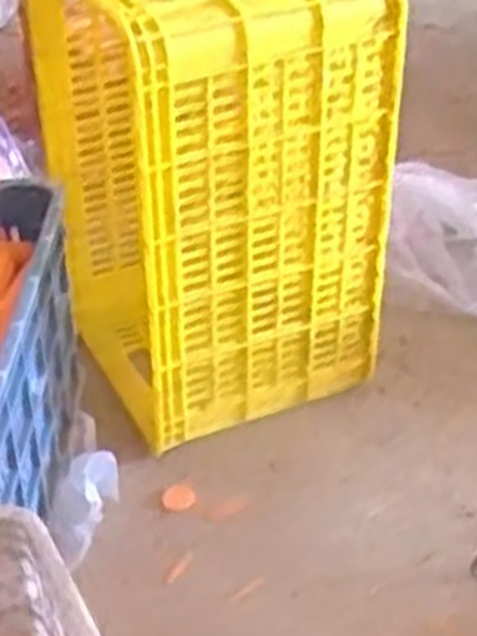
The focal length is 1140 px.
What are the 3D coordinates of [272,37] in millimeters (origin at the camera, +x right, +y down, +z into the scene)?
(31, -269, 1156)

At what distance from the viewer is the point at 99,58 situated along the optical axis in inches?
56.21

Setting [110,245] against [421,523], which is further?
[110,245]

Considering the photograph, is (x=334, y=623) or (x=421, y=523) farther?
(x=421, y=523)

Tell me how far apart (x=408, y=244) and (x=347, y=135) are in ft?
1.493

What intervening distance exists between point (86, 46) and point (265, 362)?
1.426 feet

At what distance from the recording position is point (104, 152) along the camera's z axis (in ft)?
5.015

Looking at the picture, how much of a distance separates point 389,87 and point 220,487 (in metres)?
0.479

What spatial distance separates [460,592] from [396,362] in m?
0.399

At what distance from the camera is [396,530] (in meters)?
1.266

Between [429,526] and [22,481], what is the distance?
45.5 cm

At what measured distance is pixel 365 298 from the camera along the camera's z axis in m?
1.398

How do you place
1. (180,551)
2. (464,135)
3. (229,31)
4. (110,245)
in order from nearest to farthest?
(229,31) < (180,551) < (110,245) < (464,135)

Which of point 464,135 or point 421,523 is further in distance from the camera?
point 464,135

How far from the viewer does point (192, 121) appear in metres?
1.154

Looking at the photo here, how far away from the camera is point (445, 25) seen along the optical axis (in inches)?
90.63

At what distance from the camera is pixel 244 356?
1.351 meters

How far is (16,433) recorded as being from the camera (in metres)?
1.136

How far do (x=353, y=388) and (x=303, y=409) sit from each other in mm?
74

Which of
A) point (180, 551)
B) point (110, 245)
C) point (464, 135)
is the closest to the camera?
point (180, 551)

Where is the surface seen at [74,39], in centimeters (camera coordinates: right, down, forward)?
(-19.6, -32.9, 139.9)

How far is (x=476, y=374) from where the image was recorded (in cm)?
148.3

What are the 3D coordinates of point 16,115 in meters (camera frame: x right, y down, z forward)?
(-0.407, -0.369, 2.131)
